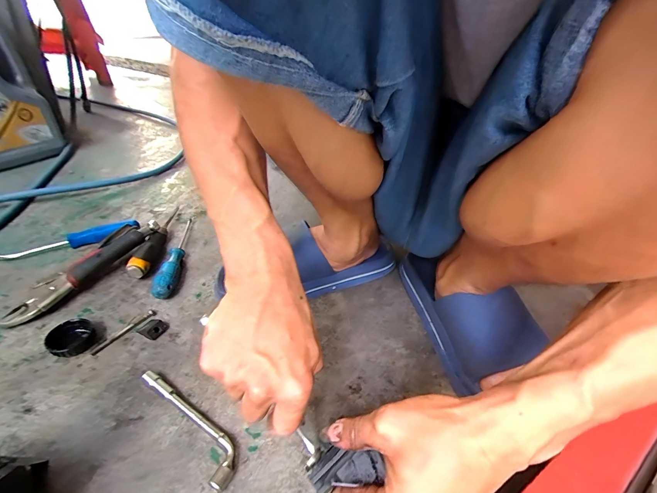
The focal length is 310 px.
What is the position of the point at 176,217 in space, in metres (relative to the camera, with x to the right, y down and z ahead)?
(-0.290, -0.056, 0.589)

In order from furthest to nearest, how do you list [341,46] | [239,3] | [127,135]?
[127,135]
[341,46]
[239,3]

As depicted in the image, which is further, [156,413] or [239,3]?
[156,413]

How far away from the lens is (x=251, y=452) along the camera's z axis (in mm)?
292

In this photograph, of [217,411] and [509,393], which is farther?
[217,411]

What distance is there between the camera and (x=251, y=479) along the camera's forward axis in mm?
275

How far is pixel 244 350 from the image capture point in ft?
0.744

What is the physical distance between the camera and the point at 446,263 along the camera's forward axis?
377 millimetres

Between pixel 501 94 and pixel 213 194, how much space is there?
0.220 meters

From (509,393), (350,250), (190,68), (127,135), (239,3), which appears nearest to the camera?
(239,3)

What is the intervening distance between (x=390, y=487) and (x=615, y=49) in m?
0.250

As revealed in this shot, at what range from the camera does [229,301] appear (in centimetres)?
24.9

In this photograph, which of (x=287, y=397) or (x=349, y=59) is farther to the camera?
(x=287, y=397)

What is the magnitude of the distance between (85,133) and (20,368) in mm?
813

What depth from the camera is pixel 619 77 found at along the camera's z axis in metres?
0.110

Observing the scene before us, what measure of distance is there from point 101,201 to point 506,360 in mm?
744

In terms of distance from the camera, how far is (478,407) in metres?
0.211

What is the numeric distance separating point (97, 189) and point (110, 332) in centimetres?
41.6

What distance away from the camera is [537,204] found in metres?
0.158

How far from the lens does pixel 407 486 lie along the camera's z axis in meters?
0.194

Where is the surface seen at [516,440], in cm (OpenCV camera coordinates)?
(12.0, 12.4, 19.8)

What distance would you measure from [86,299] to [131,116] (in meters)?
0.925

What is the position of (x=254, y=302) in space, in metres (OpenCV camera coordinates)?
(-0.058, 0.043, 0.239)
